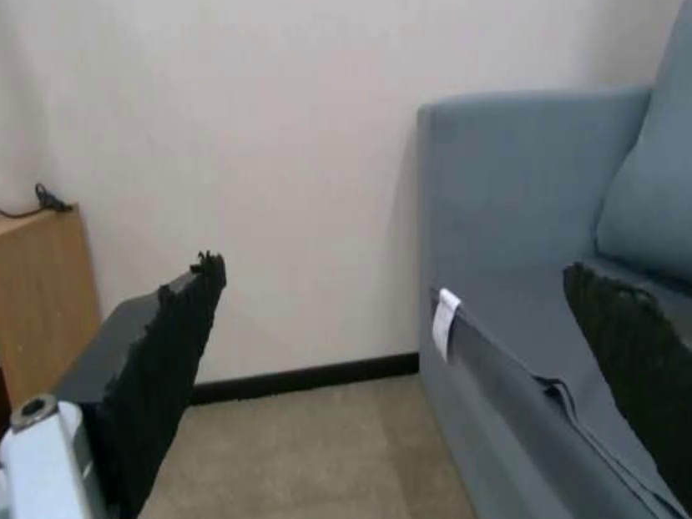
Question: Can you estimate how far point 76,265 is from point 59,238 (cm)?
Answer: 6.8 cm

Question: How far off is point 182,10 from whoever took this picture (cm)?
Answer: 94.2 cm

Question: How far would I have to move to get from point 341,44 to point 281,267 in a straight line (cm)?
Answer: 44.5 cm

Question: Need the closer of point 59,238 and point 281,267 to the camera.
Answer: point 59,238

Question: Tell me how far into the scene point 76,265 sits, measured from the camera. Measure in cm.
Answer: 93.1 cm

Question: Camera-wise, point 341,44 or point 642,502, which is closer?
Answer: point 642,502

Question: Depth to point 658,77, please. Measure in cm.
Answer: 87.4 cm

